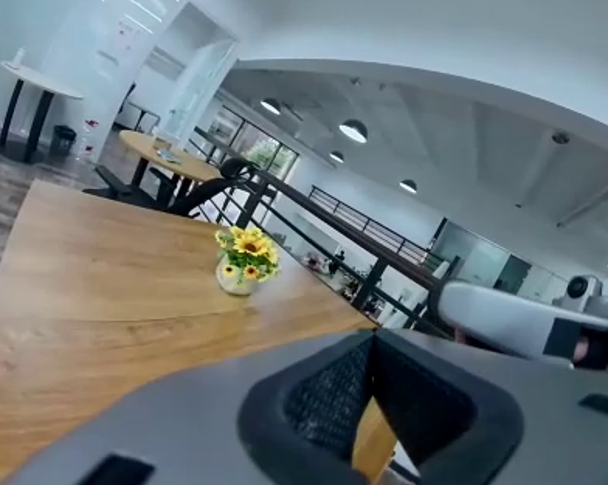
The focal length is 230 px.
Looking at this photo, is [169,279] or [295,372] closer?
[295,372]

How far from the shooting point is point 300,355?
0.306 ft

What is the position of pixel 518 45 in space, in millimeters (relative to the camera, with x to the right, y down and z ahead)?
(1141, -1129, 673)

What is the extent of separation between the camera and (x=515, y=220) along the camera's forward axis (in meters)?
3.849

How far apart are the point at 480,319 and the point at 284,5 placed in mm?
4059

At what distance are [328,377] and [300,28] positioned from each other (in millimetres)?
3209

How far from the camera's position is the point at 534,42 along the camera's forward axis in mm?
606

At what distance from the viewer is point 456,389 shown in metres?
0.058

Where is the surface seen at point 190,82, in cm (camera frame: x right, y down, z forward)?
(-191.6, -237.6, 317.9)

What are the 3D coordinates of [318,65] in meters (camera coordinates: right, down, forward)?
(0.051, -1.626, 1.839)

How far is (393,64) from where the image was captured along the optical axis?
1.230m

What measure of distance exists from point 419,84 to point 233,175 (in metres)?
1.341

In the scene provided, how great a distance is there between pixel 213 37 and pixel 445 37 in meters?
3.206

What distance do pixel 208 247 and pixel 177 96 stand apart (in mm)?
3843

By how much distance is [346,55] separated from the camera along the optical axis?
1.533 m

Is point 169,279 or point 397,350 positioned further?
point 169,279

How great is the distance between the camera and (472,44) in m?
0.868

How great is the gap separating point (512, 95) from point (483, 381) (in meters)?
1.466

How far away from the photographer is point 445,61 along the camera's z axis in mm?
984

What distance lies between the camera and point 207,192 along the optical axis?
3.858 ft

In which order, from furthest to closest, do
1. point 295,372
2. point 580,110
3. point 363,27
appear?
point 363,27, point 580,110, point 295,372

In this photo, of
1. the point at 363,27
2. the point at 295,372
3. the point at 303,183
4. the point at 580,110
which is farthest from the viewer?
the point at 303,183

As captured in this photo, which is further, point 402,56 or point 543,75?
point 402,56
